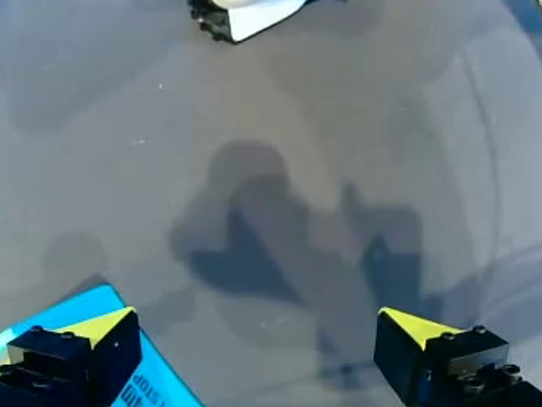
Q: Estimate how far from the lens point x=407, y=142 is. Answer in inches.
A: About 11.5 in from the camera.
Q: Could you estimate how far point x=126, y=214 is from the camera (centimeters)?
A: It's about 28.4 cm away.
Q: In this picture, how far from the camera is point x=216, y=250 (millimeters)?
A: 286 mm or so.
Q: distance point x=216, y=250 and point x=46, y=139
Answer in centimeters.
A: approx 21.2 cm
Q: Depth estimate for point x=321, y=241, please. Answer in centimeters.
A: The camera is 28.9 cm from point x=321, y=241.
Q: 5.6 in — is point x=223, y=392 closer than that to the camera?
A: No
